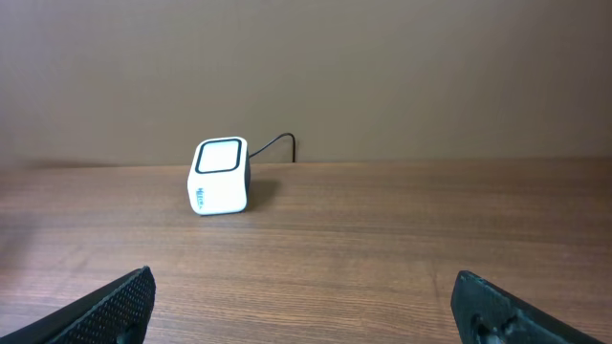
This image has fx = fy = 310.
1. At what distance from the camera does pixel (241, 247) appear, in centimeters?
40.8 cm
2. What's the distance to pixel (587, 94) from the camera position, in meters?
0.506 m
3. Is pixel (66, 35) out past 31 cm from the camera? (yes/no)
yes
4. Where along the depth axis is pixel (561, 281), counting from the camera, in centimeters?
31.3 cm
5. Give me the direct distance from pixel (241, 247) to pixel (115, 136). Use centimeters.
48.0 cm
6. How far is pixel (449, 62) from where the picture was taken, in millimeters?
517 mm
